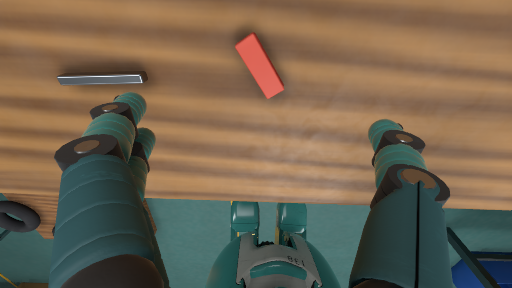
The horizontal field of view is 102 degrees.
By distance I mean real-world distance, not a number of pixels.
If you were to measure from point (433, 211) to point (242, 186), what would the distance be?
0.31 metres

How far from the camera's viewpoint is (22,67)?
0.817ft

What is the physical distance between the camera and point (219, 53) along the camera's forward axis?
0.781 ft

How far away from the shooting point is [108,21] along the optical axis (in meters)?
0.22

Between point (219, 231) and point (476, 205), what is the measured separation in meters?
1.79

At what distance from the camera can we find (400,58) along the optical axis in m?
0.24

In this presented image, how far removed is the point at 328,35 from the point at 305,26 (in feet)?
0.09

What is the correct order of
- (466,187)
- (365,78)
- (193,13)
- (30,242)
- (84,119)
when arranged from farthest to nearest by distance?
(30,242)
(466,187)
(84,119)
(365,78)
(193,13)

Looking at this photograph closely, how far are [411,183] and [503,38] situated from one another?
0.961ft

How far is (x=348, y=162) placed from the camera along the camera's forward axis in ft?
1.07

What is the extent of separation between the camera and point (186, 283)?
2.46 metres

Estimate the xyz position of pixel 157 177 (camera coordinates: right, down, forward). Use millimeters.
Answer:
(-164, 56, 348)

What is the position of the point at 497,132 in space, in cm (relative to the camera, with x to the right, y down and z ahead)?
(33.9, -1.6, 29.3)

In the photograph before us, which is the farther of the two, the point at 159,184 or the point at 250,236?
the point at 250,236

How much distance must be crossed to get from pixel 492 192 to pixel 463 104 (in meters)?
0.21

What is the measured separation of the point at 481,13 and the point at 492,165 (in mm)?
245

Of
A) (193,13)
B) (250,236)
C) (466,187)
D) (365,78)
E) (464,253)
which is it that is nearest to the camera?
(193,13)

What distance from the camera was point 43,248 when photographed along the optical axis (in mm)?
2062

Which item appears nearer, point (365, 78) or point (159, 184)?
point (365, 78)

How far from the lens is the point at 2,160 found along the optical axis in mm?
330

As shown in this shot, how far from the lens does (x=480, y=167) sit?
328 mm

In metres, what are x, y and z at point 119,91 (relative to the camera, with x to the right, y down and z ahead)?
(-0.173, -0.067, 0.265)

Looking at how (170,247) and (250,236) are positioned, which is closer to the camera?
(250,236)
